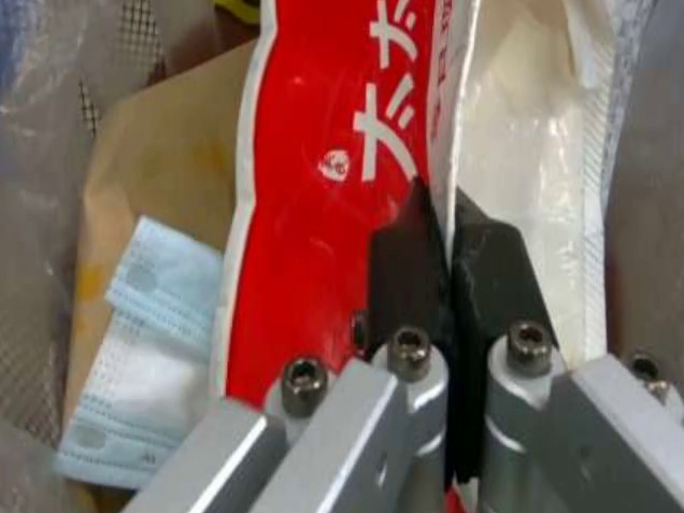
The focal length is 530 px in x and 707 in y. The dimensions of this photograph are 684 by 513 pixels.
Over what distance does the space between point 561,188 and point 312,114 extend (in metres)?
0.073

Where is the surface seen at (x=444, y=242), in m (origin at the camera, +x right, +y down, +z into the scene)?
(0.022, -0.002, 0.112)

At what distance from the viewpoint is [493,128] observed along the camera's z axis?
14.4 centimetres

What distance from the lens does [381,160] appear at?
0.138m

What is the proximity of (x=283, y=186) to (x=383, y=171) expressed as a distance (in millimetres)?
28

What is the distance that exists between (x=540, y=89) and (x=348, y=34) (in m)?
0.056

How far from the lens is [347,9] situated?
0.472 ft

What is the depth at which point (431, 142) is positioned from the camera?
0.123 metres

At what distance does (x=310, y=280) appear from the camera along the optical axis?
140 millimetres

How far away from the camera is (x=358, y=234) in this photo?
0.139 metres

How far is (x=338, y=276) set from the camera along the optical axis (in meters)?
0.139

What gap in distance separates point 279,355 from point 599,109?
10.5cm

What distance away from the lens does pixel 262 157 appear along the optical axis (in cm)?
14.5

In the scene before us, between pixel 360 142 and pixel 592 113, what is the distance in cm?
6.8

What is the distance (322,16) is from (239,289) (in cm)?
6.2

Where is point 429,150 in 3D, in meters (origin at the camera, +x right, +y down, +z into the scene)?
(0.021, -0.019, 0.124)

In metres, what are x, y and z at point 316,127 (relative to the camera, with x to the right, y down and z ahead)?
(-0.007, -0.027, 0.144)

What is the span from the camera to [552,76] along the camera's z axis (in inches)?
5.64
